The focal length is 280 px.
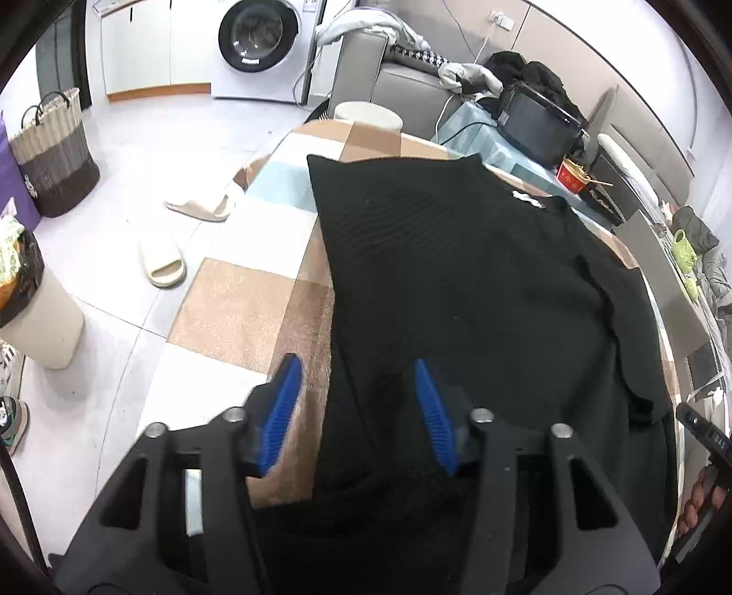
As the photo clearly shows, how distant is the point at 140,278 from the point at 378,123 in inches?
46.05

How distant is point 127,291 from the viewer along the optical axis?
2.189ft

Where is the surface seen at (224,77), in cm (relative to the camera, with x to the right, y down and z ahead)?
(-94.4, -150.2, 140.1)

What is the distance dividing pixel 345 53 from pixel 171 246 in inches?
50.87

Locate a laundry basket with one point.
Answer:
[55, 160]

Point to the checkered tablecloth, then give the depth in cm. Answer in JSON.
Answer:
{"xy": [238, 306], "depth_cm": 18.3}

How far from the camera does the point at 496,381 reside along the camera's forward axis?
0.163 m

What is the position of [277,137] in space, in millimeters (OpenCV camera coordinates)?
(-435, -816, 1307)

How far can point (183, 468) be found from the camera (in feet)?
0.205

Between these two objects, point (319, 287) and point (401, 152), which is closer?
point (319, 287)

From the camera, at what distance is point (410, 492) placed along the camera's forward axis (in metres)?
0.117

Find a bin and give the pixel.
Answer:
[32, 311]

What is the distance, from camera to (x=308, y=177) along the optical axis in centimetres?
27.5

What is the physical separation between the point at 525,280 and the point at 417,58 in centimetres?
169.5

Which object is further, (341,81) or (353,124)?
(341,81)

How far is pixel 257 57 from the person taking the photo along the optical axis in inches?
49.83

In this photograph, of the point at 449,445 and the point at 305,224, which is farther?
the point at 305,224

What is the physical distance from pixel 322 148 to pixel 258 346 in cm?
25.2

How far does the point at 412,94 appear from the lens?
4.080 ft

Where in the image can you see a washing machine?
(260, 41)

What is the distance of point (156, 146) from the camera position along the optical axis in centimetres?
110.0
